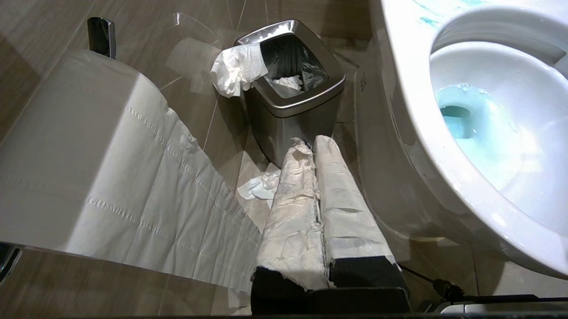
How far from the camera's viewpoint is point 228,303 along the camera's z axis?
588 millimetres

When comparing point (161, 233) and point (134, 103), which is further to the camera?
point (161, 233)

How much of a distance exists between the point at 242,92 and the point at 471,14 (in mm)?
433

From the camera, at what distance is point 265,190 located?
766 millimetres

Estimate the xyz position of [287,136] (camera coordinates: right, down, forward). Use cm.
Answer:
(0.9, -5.6, 62.1)

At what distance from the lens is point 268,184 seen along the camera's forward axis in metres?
0.771

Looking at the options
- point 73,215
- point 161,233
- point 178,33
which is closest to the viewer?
point 73,215

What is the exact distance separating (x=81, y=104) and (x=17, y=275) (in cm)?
15.5

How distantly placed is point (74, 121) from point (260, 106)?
447mm

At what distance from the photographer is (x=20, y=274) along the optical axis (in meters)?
0.206

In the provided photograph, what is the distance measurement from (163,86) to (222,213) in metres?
0.183

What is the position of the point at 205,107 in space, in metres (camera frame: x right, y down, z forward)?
(-0.140, -0.097, 0.514)

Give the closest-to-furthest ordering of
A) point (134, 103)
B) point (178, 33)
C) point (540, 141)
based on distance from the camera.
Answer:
point (134, 103) → point (178, 33) → point (540, 141)

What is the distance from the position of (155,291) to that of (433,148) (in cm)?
41.4

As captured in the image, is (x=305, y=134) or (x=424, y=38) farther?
(x=305, y=134)

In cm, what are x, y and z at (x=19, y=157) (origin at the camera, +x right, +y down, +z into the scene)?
(-12.1, -0.2, 13.0)

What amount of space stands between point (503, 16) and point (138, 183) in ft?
1.975

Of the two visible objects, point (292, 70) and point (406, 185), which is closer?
point (406, 185)

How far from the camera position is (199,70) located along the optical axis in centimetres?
47.0

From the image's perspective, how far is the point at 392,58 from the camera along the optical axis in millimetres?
435

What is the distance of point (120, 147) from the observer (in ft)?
0.503

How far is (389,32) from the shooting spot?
45.0 centimetres

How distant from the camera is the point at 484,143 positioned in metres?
0.549
